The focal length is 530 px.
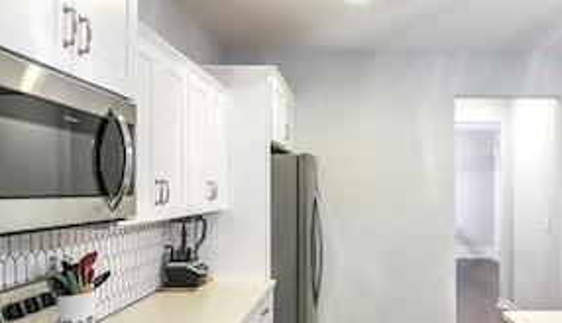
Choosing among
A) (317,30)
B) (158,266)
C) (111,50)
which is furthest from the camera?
(317,30)

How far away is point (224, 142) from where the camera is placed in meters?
3.38

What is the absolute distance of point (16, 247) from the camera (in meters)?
1.94

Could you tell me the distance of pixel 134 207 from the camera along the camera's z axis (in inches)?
74.0

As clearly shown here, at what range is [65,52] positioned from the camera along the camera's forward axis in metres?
1.54

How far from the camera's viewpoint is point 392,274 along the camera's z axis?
4371 mm

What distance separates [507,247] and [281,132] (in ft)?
12.1

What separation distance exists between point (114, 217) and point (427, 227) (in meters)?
3.14

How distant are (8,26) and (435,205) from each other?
363 centimetres

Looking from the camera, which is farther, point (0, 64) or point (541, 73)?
point (541, 73)

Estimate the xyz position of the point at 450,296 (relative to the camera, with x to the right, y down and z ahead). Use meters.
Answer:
(1.45, 1.14, 4.27)

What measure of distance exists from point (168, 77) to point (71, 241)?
2.59 feet

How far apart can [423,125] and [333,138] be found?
0.77 metres

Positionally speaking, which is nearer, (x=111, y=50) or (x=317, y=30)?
(x=111, y=50)

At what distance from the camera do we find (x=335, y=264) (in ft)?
14.6

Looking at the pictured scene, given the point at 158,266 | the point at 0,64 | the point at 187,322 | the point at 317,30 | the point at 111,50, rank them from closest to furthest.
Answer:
the point at 0,64, the point at 111,50, the point at 187,322, the point at 158,266, the point at 317,30

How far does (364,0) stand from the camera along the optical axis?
3.28 metres

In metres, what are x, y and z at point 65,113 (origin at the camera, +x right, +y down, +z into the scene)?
(-0.54, -0.12, 1.53)

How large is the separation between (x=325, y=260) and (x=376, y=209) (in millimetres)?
609

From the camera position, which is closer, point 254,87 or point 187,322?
point 187,322

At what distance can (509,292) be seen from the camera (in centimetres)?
581

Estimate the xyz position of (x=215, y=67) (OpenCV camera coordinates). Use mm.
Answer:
(-376, -575, 3483)

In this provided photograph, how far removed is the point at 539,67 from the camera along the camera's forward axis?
433 centimetres
